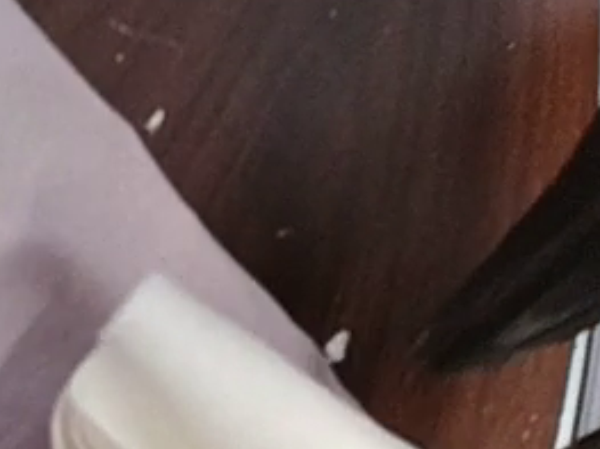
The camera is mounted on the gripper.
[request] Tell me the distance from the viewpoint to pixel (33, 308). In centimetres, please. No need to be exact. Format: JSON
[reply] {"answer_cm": 11}
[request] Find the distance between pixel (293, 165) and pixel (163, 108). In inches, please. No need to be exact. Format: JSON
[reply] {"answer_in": 1}
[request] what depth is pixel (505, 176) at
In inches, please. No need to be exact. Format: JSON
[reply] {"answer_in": 7}
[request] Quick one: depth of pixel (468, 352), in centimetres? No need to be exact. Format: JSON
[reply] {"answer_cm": 11}
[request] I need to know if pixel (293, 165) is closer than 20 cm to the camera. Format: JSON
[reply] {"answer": true}
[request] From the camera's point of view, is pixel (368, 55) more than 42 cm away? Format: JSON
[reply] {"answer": false}
